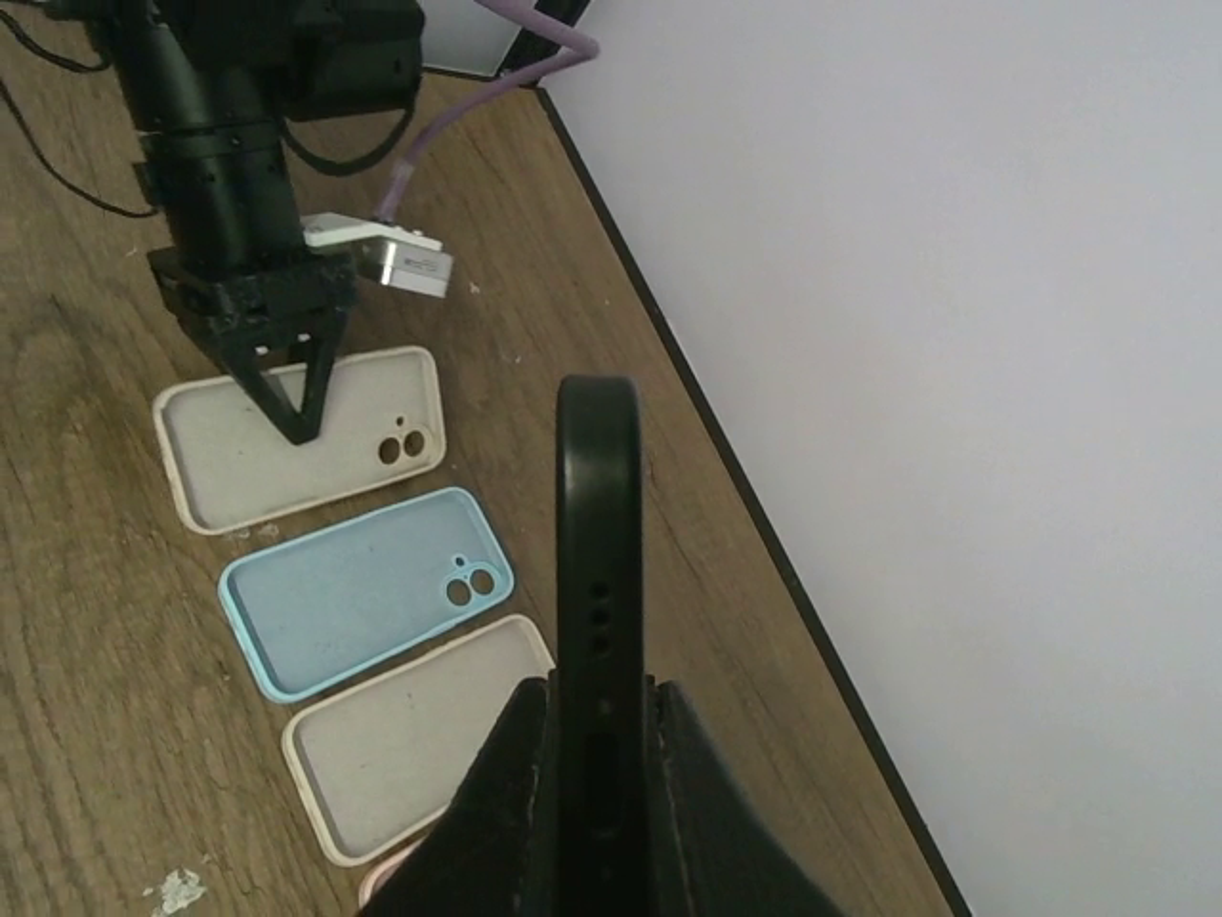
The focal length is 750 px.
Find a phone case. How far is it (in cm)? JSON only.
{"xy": [235, 472], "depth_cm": 37.6}
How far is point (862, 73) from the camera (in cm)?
51.0
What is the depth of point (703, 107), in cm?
61.0
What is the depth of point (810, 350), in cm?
58.6
